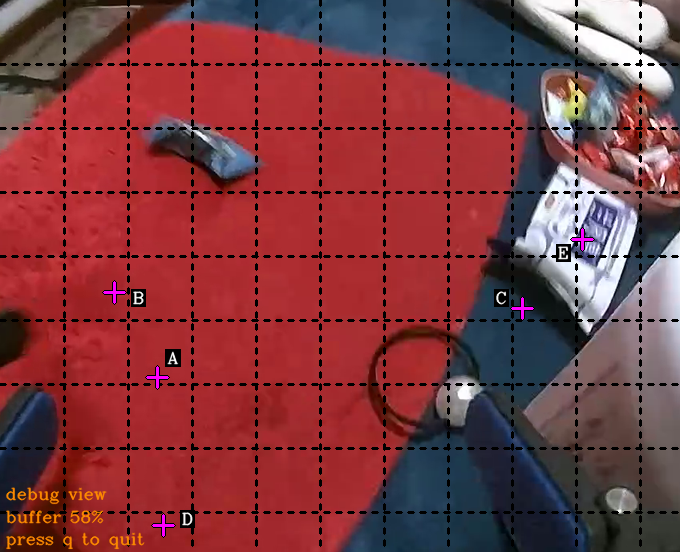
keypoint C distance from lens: 27 cm.
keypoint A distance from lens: 22 cm.
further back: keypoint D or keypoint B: Keypoint B.
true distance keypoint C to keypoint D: 22 cm.
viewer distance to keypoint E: 27 cm.
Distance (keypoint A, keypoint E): 25 cm.
